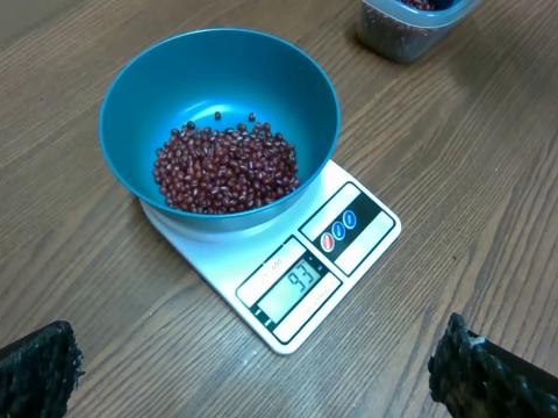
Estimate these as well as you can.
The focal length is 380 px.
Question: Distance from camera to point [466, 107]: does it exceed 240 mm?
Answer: Yes

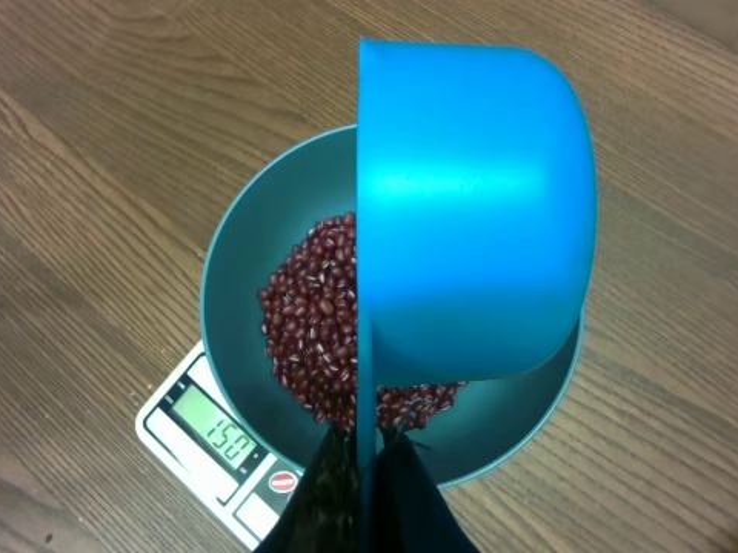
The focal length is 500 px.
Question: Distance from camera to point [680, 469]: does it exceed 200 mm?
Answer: Yes

